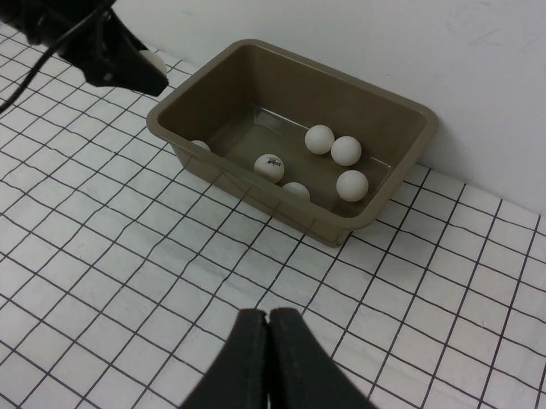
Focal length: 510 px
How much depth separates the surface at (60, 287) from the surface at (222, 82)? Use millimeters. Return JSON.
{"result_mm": 145}
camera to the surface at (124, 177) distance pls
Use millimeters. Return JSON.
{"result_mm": 703}
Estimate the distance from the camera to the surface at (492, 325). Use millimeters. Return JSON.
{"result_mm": 570}
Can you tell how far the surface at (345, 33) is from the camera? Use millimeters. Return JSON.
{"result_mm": 663}
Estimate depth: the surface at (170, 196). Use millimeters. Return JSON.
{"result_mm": 680}
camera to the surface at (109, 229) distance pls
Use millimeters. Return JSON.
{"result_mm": 641}
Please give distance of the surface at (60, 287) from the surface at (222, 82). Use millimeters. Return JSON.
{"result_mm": 350}
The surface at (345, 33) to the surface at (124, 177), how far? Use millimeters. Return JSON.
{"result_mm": 348}
